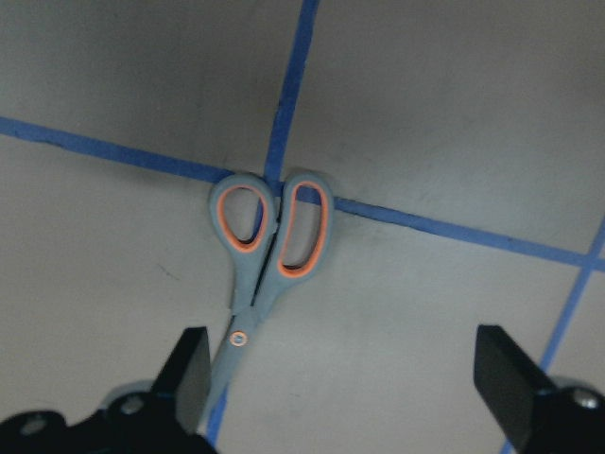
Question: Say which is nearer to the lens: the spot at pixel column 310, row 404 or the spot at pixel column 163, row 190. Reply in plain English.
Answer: The spot at pixel column 163, row 190, by the look of it.

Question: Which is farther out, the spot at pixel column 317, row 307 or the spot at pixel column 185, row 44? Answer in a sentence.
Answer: I think the spot at pixel column 317, row 307.

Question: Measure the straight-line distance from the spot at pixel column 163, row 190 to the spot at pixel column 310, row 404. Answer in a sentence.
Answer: I'd say 0.185 m.

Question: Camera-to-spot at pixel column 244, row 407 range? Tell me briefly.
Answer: About 0.318 m from the camera.

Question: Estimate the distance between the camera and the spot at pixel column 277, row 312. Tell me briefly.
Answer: Close to 0.301 m.

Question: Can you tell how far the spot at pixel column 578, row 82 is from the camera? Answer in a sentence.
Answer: Its depth is about 0.281 m.

